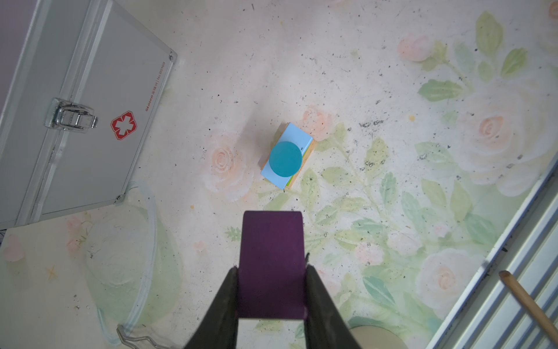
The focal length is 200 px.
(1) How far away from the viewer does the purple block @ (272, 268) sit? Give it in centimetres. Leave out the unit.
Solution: 8.6
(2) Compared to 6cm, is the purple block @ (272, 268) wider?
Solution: no
